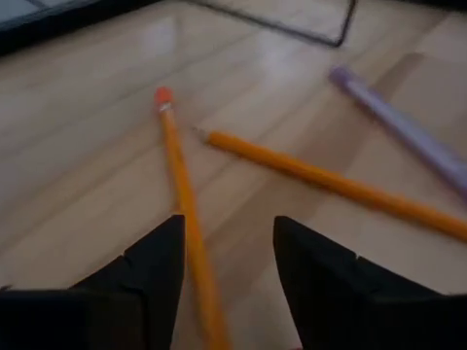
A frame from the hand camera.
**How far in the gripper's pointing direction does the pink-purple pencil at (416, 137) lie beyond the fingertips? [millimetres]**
73 millimetres

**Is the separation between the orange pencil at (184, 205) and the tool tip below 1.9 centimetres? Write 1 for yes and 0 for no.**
0

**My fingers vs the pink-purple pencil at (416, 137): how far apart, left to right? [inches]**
4.2 inches to the right

